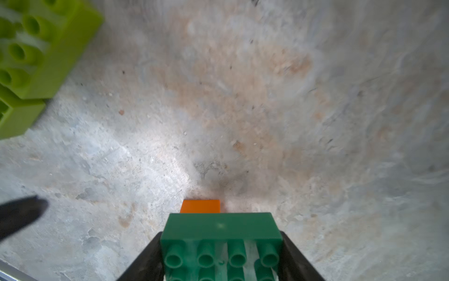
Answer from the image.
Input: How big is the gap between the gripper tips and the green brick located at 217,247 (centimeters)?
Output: 2.0
